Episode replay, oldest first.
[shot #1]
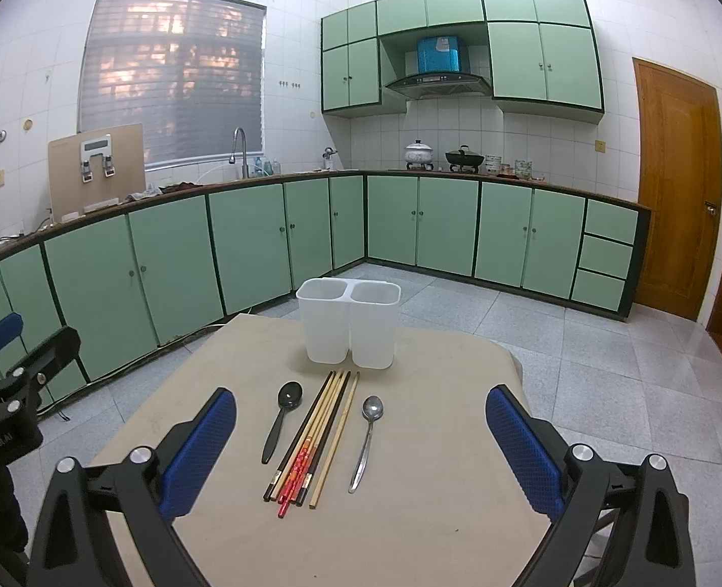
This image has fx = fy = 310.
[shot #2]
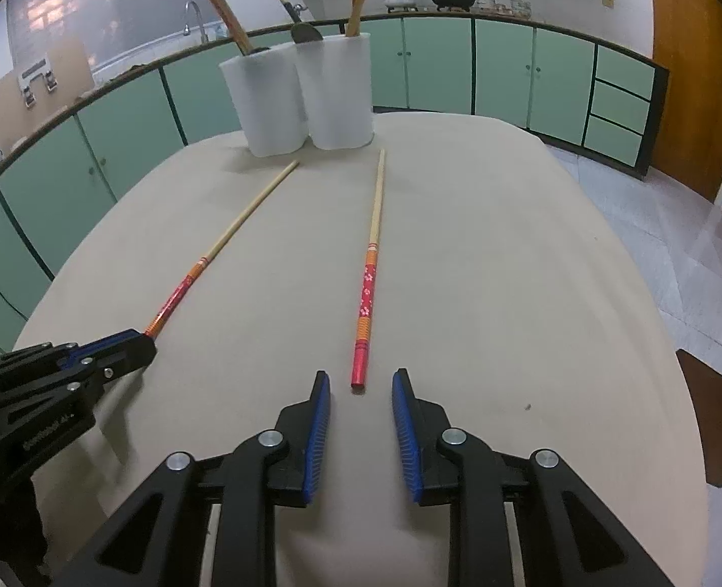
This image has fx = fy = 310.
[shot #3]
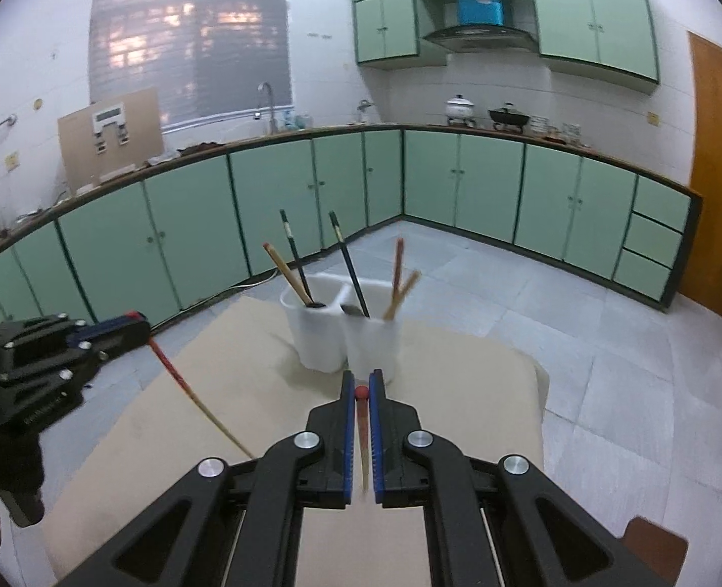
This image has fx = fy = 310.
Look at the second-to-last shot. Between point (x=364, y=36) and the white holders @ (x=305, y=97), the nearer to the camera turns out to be point (x=364, y=36).
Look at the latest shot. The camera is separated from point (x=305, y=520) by 9.9 inches.
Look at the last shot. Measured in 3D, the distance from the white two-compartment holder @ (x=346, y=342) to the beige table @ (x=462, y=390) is 6.7 inches.
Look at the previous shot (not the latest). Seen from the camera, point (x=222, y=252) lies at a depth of 8.0 inches.
